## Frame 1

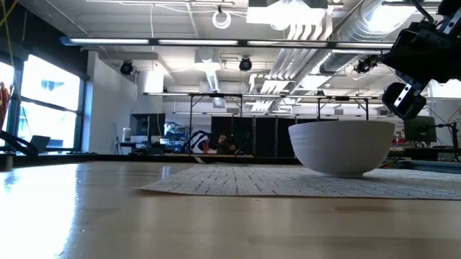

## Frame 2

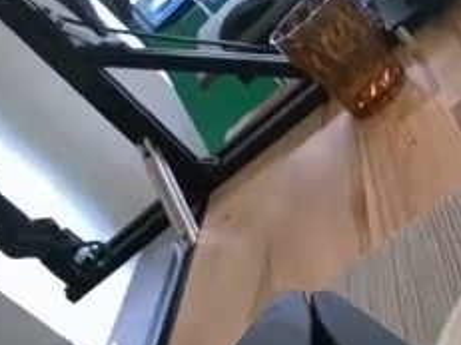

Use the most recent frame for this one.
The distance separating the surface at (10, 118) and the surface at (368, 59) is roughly 2.76 m.
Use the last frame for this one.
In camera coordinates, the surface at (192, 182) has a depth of 0.83 m.
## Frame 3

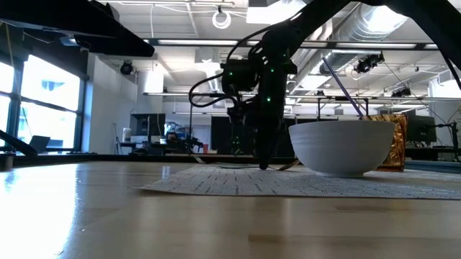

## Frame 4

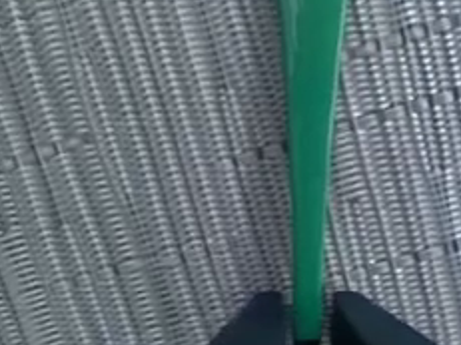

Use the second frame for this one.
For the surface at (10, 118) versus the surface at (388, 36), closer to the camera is the surface at (388, 36).
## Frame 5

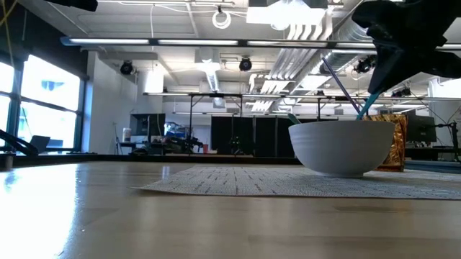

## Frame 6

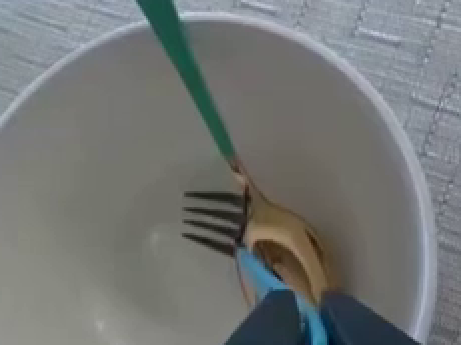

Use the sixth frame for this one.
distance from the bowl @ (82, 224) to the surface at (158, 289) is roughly 0.04 m
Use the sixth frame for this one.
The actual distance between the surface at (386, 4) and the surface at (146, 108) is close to 0.10 m.
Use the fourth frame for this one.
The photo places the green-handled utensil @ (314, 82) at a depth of 0.08 m.
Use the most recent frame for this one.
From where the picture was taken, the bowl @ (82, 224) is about 0.22 m away.
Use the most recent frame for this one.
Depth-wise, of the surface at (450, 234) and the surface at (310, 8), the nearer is the surface at (450, 234).
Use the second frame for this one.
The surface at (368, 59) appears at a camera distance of 0.61 m.
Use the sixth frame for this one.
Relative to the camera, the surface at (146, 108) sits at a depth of 0.21 m.
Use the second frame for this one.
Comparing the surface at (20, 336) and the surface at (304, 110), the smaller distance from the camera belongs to the surface at (304, 110).
